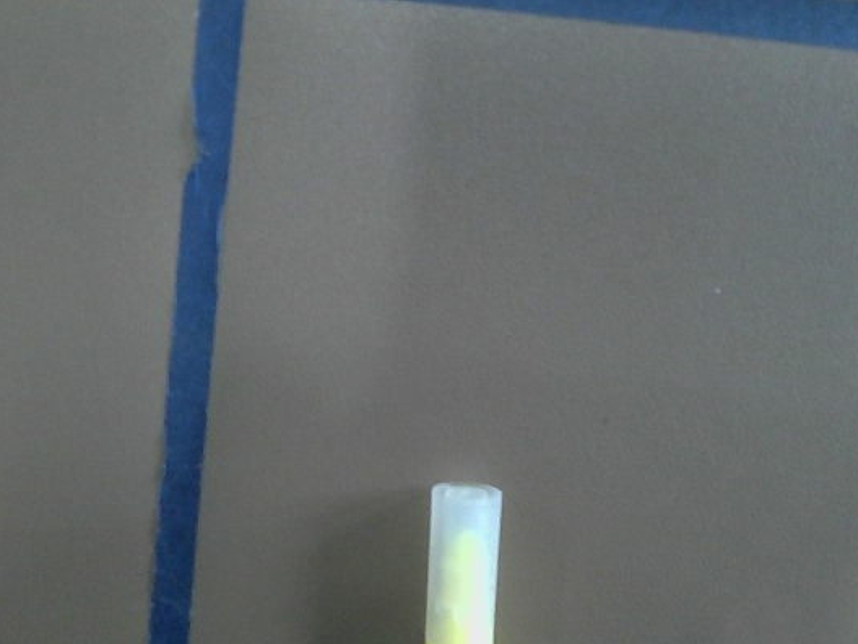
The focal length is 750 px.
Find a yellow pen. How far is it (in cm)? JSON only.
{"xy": [467, 509], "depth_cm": 17.1}
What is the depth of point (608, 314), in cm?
16.9
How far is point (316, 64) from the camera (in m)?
0.165
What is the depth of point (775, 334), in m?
0.168
